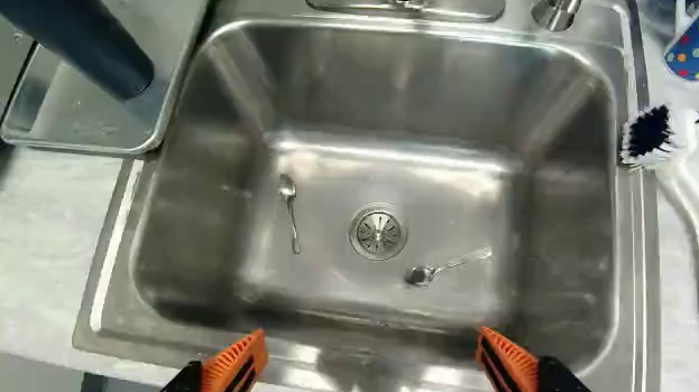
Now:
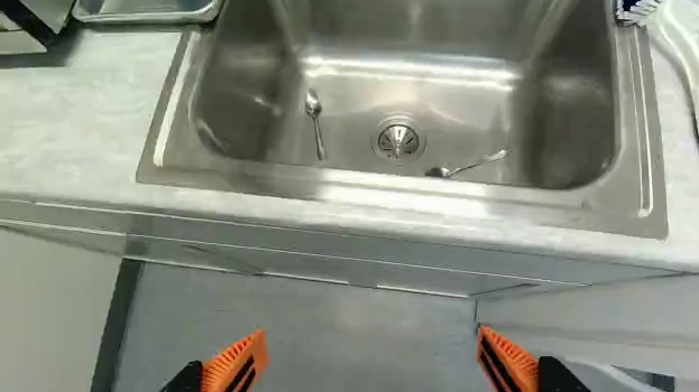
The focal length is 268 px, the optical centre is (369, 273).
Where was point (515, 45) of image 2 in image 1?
[506, 137]
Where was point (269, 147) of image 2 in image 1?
[238, 245]
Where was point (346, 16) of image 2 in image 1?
[319, 104]
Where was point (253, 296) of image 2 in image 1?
hidden
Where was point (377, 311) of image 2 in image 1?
hidden
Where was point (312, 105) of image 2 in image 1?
[285, 195]
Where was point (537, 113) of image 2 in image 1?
[528, 216]
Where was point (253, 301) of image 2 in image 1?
hidden
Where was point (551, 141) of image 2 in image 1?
[542, 255]
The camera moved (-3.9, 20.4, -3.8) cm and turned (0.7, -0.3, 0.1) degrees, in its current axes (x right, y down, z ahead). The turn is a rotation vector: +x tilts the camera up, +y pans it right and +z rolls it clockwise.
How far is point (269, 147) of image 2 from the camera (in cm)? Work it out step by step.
Match in image 1: (238, 245)
Lens distortion: small
Corrected for the turn = (238, 245) rotated by (-0.7, 0.3, -0.1) degrees = (240, 249)
Shift in y = 249 - 147 = 102 px
Pixels from centre = 249 - 273 = -24 px
Depth = (focal length * move down - pixels from centre * move ahead) / shift = (268 * 20.4 - (-24) * (-3.8)) / 102 = (5467.2 - 91.2) / 102 = 5376 / 102 = 52.7 cm
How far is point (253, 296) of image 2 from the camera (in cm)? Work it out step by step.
Match in image 1: hidden, so can't triangulate
Depth ≈ 108.3 cm
